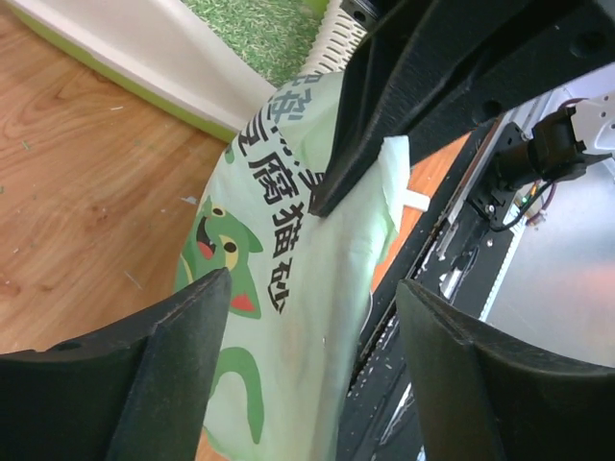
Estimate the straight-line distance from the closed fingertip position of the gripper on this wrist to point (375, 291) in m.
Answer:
0.327

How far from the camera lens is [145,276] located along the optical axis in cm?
34.7

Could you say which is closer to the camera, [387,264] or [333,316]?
[333,316]

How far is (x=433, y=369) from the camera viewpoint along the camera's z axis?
0.096m

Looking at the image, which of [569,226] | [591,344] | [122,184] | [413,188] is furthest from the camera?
[569,226]

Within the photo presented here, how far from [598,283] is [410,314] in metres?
0.728

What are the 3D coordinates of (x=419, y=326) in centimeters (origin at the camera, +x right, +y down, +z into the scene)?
(3.1, 2.7, 10.9)

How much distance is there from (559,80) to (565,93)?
81.2 cm

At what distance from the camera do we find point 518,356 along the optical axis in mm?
70

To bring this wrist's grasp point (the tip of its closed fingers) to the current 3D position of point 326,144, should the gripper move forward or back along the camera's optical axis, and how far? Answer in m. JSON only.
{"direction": "forward", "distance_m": 0.033}

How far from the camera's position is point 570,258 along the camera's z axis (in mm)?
641

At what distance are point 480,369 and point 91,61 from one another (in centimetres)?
39.8

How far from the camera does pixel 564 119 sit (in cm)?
47.2

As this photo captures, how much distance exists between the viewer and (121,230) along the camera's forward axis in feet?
1.134

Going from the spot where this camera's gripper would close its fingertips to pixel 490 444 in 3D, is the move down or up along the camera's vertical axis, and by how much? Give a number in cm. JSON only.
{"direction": "down", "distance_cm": 2.1}

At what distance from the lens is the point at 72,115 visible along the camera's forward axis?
34.6 centimetres

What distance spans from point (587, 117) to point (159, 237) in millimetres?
506

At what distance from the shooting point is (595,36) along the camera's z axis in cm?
10.0

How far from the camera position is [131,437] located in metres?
0.072

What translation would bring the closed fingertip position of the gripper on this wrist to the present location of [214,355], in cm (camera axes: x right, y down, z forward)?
(-3.3, 2.3, -2.3)

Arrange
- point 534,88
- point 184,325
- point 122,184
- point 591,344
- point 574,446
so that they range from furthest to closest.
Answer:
1. point 591,344
2. point 122,184
3. point 534,88
4. point 184,325
5. point 574,446

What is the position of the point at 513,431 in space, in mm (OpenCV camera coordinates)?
(33, 33, 61)

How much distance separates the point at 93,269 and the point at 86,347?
0.301 metres

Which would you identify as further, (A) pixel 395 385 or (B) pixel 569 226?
(B) pixel 569 226

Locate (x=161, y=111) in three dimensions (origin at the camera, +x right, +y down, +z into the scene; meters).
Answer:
(-0.156, -0.126, 0.384)

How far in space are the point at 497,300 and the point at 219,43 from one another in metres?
0.490

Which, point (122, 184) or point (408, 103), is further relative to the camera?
point (122, 184)
